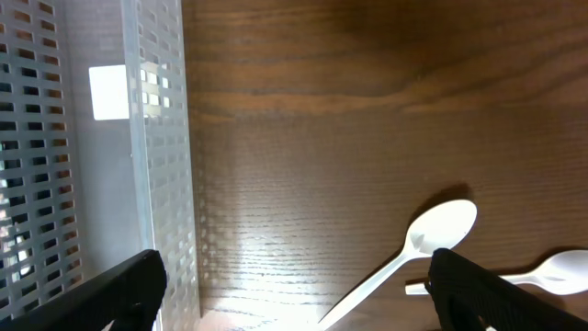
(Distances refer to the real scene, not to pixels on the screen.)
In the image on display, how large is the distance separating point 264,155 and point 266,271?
4.13 inches

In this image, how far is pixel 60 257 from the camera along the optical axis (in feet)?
0.829

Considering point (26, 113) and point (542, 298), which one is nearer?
point (26, 113)

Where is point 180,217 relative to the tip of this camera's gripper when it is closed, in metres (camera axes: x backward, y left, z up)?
(-0.142, 0.088, -0.007)

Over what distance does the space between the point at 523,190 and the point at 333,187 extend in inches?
6.16

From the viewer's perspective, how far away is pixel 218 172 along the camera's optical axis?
262mm

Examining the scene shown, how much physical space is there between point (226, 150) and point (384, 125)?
0.444ft

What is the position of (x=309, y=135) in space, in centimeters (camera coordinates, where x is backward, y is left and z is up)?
(-25.2, -1.5, 2.4)

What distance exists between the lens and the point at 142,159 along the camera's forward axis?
171 mm

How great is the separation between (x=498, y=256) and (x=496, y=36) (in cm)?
18.0

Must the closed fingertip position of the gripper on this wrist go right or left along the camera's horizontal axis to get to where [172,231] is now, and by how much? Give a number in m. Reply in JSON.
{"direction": "left", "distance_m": 0.087}

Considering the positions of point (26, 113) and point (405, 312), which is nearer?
point (26, 113)

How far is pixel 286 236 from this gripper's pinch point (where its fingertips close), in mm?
172

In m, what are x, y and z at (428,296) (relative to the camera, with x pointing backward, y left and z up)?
(-0.260, -0.121, -0.116)

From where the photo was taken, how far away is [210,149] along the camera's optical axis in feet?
0.853

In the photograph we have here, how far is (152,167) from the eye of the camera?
18.6 cm

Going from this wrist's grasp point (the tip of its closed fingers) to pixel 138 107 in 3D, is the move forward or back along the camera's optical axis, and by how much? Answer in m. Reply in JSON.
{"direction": "forward", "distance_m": 0.074}

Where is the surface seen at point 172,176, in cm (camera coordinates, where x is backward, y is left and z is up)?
(-22.0, 8.8, -0.9)

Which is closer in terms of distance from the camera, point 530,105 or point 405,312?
point 530,105

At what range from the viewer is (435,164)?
0.247 meters

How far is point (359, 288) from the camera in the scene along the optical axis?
10.32 inches

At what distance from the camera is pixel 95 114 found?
262mm

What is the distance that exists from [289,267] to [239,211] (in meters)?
0.067

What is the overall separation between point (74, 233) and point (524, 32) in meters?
0.415

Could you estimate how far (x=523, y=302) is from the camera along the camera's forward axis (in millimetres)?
60
